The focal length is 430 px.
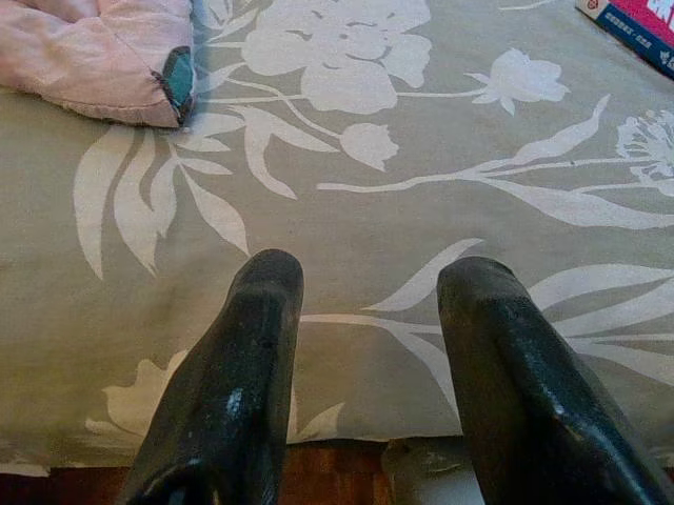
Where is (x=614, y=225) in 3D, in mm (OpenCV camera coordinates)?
(135, -15, 209)

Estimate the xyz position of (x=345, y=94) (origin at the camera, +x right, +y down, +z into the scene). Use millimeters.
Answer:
(2, -87, 229)

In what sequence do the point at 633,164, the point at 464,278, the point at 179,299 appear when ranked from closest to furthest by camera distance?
1. the point at 464,278
2. the point at 179,299
3. the point at 633,164

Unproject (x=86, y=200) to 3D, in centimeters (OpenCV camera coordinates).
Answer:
(-11.9, -2.6, 19.6)

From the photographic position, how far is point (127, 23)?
8.06 inches

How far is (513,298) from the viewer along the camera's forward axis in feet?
0.249

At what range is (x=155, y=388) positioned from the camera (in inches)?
7.35

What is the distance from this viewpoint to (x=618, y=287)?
20.1 cm

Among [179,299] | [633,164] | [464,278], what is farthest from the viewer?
[633,164]

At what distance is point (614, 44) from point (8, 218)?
13.33 inches

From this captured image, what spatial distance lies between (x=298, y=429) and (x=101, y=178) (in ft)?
0.495

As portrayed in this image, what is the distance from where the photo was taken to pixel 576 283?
0.201 meters

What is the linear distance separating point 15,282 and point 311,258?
0.423 ft

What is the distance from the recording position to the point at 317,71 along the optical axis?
0.234m

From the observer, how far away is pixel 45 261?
0.611ft

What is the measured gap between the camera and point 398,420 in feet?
0.660

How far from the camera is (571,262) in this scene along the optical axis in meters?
0.203

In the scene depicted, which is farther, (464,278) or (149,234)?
(149,234)

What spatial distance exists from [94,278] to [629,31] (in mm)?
319

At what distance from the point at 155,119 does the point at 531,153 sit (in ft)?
0.626

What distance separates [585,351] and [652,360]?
33 millimetres

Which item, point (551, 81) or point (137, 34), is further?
point (551, 81)
